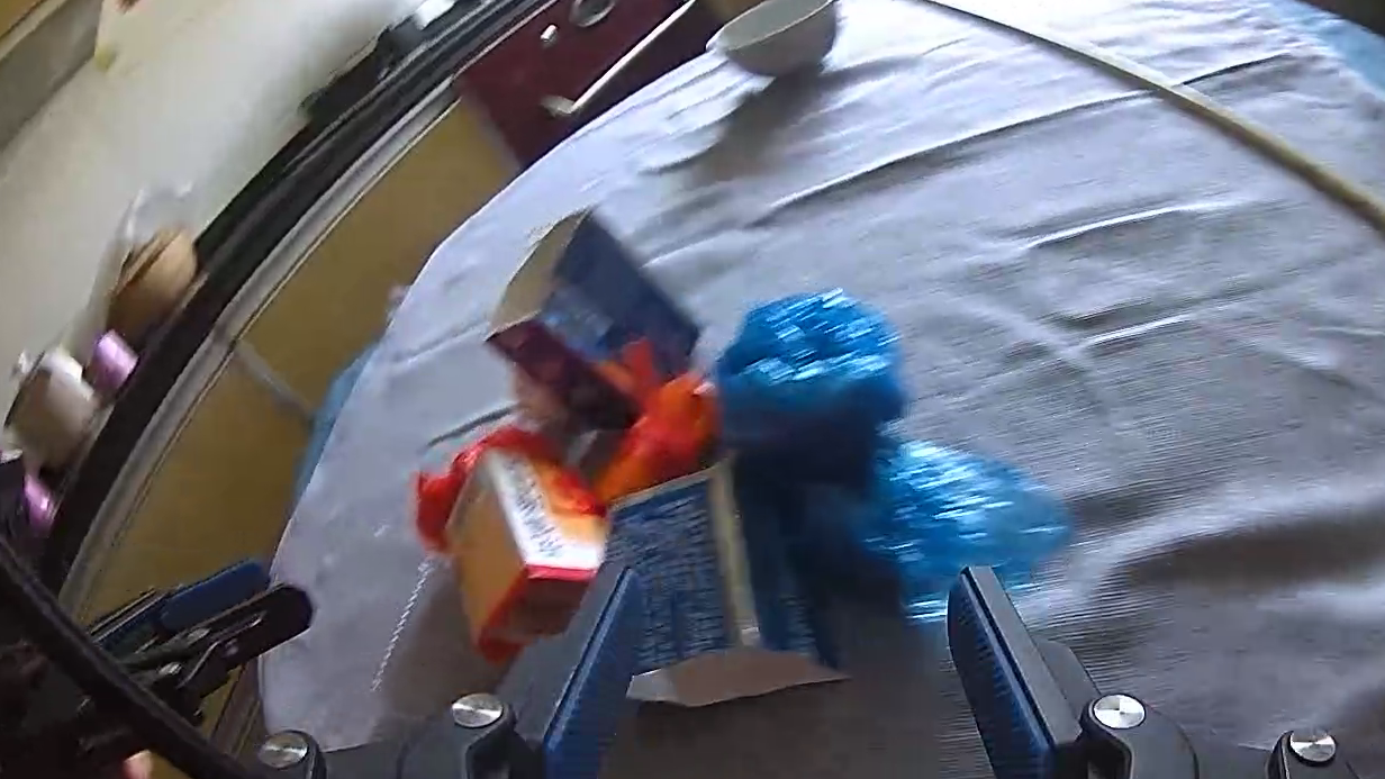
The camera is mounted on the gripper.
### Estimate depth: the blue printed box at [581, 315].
Around 28.7 cm.

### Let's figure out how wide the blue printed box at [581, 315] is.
Best guess: 7.1 cm.

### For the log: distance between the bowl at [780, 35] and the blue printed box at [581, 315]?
Roughly 31.7 cm.

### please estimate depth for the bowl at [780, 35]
47.8 cm, roughly.

